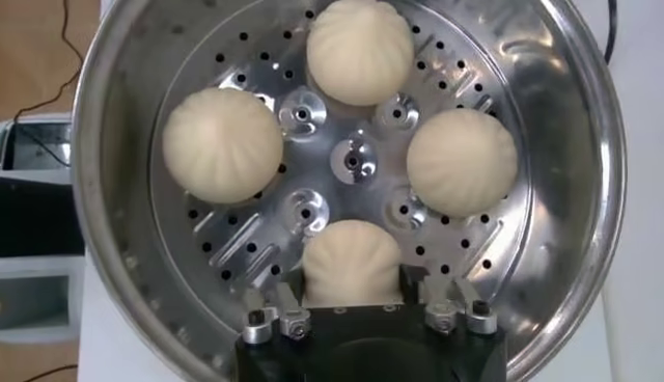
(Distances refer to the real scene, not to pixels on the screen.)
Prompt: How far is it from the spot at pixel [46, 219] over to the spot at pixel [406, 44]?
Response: Looks like 84.2 cm.

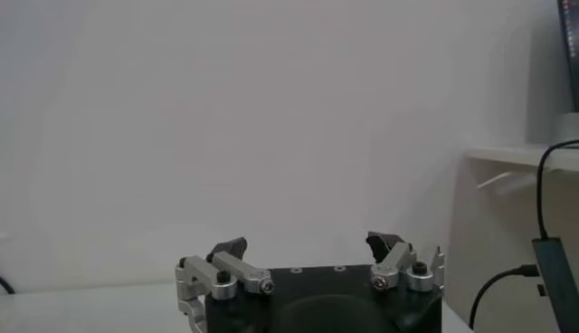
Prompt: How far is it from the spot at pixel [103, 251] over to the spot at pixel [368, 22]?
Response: Looks like 61.6 cm.

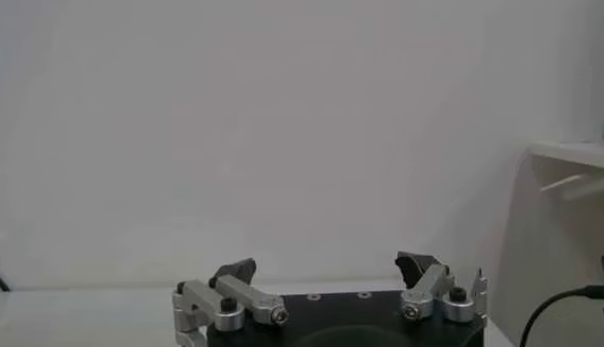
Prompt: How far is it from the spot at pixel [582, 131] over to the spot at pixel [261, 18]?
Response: Looks like 46.4 cm.

